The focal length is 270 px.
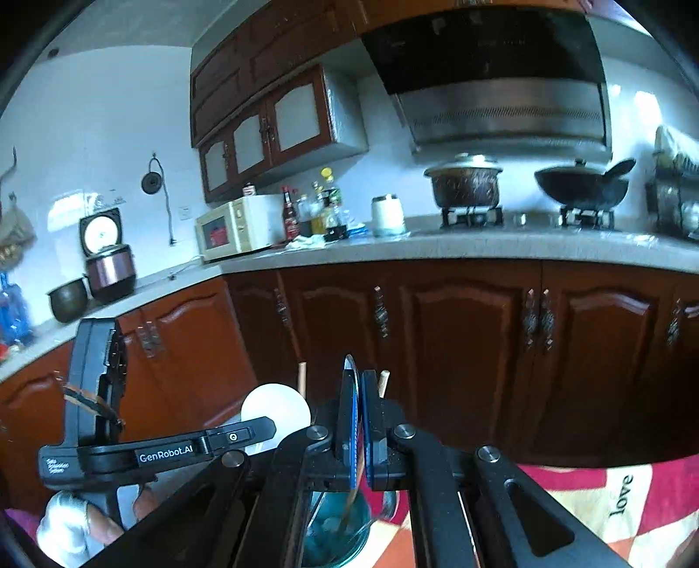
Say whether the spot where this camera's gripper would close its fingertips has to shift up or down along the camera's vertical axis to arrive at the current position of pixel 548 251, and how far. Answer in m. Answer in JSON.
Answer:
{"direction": "up", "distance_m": 0.160}

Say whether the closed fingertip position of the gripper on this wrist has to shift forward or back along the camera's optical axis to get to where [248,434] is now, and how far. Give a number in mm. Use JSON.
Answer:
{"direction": "forward", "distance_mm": 35}

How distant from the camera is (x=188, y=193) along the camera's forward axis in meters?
1.374

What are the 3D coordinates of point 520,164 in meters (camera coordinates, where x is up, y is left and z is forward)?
(0.581, -0.673, 0.805)

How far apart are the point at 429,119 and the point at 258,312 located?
1065 millimetres

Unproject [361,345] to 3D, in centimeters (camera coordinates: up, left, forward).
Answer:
(-10.9, -2.8, 83.9)

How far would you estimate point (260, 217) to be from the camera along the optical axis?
1.259 metres

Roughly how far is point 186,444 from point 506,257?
0.620m

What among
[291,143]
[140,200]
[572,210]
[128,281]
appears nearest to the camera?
[572,210]

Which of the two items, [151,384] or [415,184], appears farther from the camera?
[415,184]

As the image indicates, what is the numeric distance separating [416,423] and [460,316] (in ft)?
1.389

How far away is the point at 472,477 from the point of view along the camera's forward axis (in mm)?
63

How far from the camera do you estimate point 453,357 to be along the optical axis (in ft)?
2.234

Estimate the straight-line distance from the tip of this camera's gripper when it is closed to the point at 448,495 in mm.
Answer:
81

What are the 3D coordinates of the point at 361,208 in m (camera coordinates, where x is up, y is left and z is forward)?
(0.505, -0.049, 1.273)

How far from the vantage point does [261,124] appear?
1.059 meters

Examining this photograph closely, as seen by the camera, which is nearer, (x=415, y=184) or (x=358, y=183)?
(x=415, y=184)

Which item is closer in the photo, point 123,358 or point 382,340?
point 123,358

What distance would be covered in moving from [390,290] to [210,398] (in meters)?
0.967

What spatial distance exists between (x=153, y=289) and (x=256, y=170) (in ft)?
2.530

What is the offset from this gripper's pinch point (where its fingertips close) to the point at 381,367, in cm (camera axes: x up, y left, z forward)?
(-14.0, -9.1, 69.6)

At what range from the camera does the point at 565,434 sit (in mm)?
541

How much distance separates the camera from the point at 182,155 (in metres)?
1.281

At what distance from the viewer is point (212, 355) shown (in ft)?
3.584

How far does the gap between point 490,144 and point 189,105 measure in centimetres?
189.7

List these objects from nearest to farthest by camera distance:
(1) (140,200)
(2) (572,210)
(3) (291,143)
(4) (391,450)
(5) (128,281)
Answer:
(4) (391,450) → (2) (572,210) → (5) (128,281) → (3) (291,143) → (1) (140,200)

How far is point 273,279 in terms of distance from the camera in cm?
94.3
